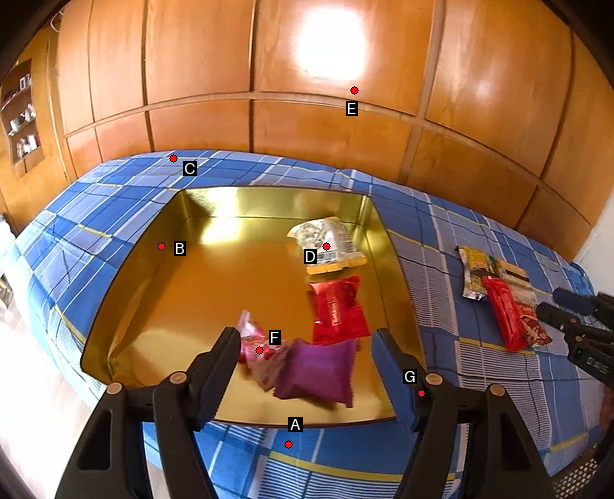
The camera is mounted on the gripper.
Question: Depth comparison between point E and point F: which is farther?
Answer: point E

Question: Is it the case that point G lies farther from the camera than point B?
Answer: no

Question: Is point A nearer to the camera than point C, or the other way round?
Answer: point A

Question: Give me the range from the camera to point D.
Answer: 25.9 centimeters

